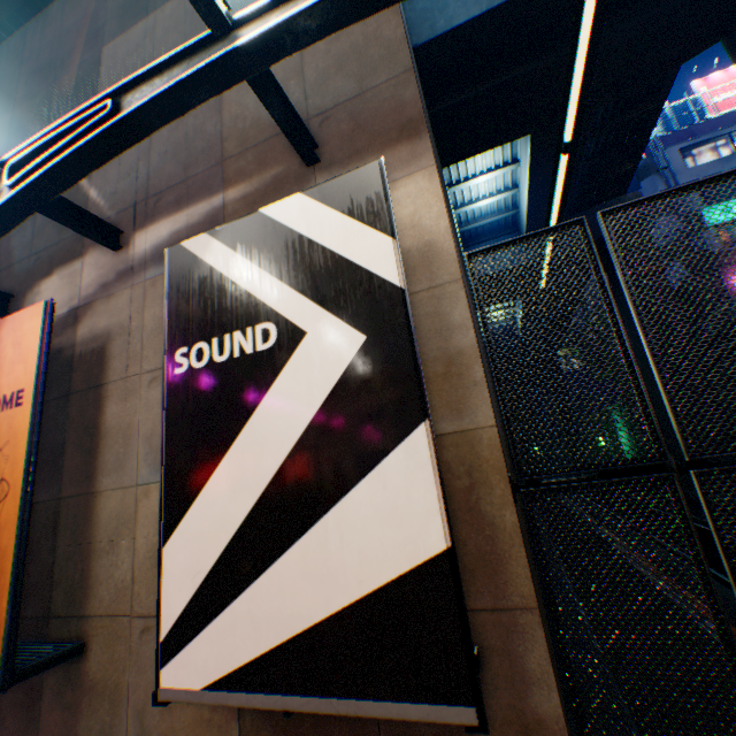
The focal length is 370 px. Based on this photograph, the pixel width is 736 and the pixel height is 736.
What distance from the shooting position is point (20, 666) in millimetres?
4000

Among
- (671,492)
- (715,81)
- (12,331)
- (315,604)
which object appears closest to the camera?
(315,604)

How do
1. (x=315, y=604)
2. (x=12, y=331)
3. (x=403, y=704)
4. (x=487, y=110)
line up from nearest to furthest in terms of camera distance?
(x=403, y=704) → (x=315, y=604) → (x=12, y=331) → (x=487, y=110)

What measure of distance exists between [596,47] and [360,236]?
3.12m

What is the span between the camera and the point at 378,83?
4801mm

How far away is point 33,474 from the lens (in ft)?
14.2

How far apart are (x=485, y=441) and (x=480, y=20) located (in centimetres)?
1097

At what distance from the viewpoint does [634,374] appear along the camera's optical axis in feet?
10.5

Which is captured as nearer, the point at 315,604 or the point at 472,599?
the point at 315,604

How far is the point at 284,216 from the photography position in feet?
12.2

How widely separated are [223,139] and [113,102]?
1.89 m

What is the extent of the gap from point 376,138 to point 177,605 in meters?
5.42

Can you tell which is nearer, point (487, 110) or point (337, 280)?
point (337, 280)

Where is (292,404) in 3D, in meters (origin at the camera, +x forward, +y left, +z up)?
(3.21, 0.66, -0.32)

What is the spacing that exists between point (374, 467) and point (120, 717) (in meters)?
4.43

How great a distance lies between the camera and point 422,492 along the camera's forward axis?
8.70ft

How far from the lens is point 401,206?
426cm

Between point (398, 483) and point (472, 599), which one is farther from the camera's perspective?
point (472, 599)

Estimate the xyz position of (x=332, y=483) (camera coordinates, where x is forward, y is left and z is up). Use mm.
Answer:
(2914, 278, -915)

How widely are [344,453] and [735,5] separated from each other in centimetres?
1446

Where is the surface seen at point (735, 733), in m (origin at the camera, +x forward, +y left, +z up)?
(3.44, -3.43, -3.41)

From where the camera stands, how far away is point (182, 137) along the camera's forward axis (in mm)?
6090

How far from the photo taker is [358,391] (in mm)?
3008
